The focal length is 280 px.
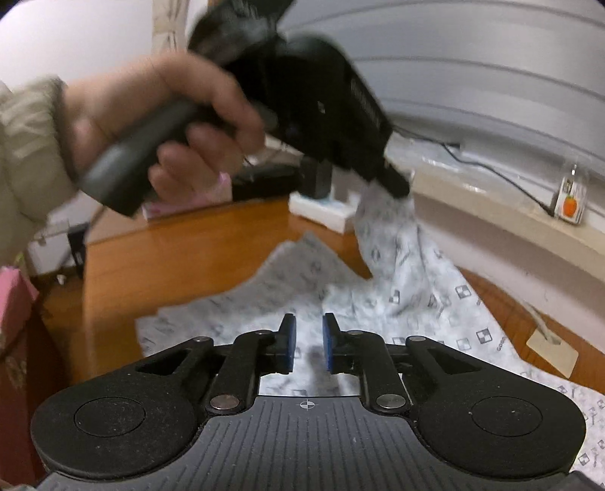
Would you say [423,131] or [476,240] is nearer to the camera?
[476,240]

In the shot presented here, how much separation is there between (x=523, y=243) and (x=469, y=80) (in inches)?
10.39

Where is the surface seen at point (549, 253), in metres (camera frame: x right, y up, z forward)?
(0.291, 0.002, 0.254)

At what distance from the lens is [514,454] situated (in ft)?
0.11

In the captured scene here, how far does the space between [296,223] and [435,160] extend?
10.13 inches

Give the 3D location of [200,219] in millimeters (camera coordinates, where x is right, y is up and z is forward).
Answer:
(-192, 62, 464)

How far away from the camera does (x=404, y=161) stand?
428mm

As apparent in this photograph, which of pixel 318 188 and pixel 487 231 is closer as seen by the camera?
pixel 487 231

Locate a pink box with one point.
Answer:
(15, 302)

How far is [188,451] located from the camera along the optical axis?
0.129 ft

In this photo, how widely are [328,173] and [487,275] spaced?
0.32 meters

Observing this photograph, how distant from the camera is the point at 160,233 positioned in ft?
1.34

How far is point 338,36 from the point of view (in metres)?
0.49

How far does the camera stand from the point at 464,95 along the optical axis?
34.5 centimetres

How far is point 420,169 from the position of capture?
39.0 centimetres

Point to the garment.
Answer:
[416,287]

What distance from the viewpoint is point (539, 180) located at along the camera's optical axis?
26.0cm

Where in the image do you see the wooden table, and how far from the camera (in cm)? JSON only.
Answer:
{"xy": [182, 257], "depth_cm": 34.7}

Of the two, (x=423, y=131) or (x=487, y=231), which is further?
(x=423, y=131)

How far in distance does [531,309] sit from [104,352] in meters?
0.47
